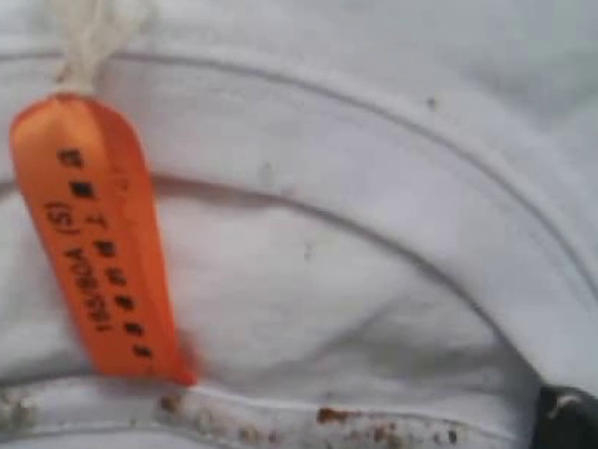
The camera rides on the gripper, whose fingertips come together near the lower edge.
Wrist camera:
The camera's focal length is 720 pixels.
Horizontally speaking, is the small orange tag right of the tool tip?
A) No B) Yes
A

How far does the camera sit from the small orange tag?
A) 13.5 cm B) 9.6 cm
B

In the gripper's own frame, what's the up/down move from the current aim to the small orange tag?
A) 4.6 cm down B) 4.6 cm up
B

